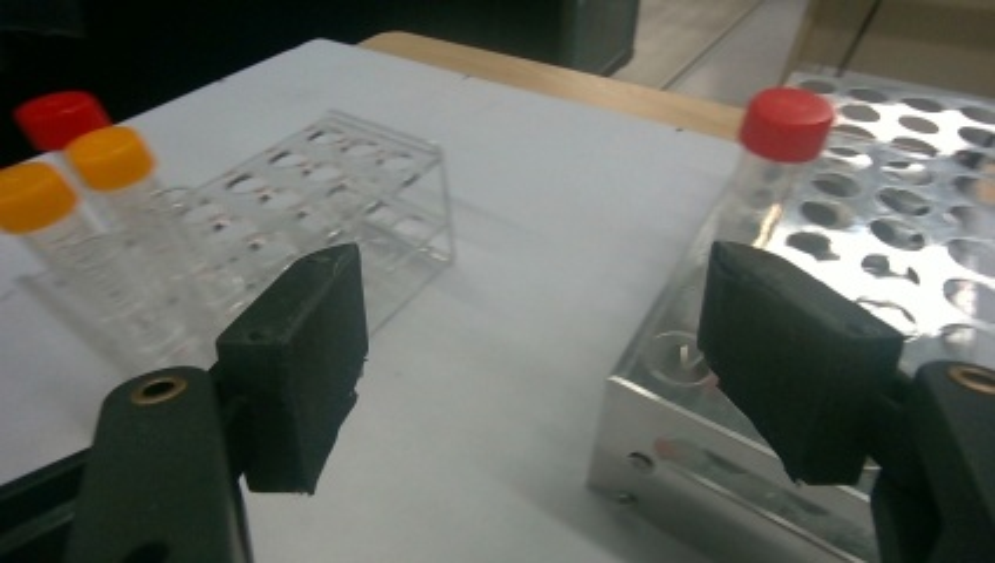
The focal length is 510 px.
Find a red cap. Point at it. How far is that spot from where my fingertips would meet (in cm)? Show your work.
Where the fingertips would meet: at (537, 311), depth ≈ 11.2 cm
Red cap: at (784, 125), depth ≈ 12.6 cm
Forward = object depth − fingertip depth = 12.6 − 11.2 = 1.4 cm
Right of the fingertips ≈ 6.3 cm
Down from the fingertips ≈ -4.5 cm
Distance = √(forward² + right² + down²) = √(1.4² + 6.3² + (-4.5)²) = 7.9 cm
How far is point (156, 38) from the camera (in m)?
0.79
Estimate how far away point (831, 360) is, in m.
0.07
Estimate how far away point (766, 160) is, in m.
0.13
